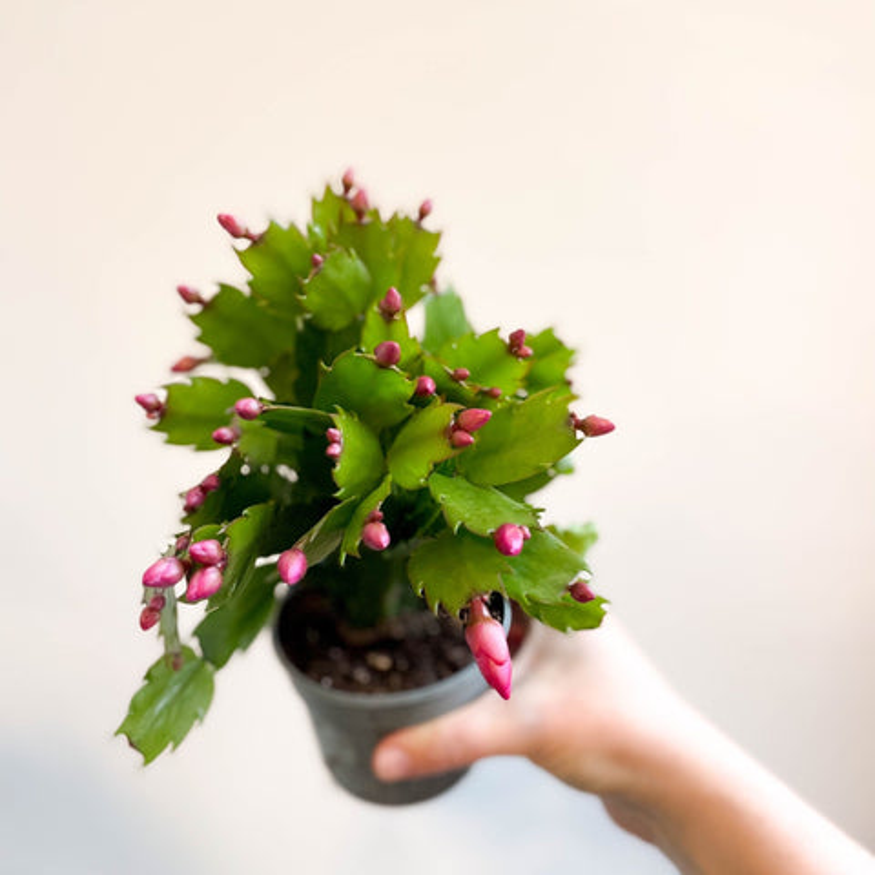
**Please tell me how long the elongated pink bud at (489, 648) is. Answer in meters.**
0.027

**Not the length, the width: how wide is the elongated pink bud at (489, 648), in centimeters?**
0.9

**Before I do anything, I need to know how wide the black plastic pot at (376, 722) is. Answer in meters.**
0.084

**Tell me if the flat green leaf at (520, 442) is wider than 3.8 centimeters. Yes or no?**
No

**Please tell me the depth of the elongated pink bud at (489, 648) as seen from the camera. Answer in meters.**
0.329

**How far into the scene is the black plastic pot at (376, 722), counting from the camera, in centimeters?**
43.5

